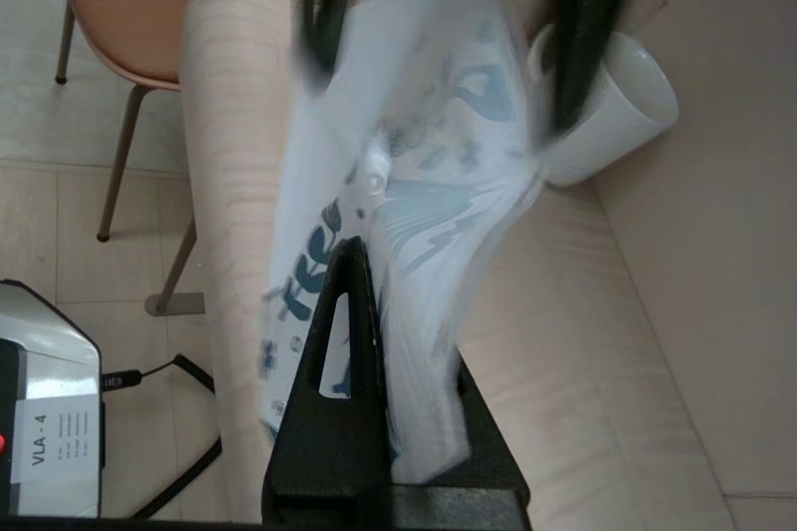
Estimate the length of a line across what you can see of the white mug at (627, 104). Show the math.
True size ~ 10.5 cm
Edge pixels: (586, 177), (654, 59)
Size in the image = sqrt((654 - 586)**2 + (177 - 59)**2) = 136 px
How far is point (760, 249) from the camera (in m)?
0.334
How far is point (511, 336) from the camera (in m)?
0.324
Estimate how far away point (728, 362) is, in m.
0.344
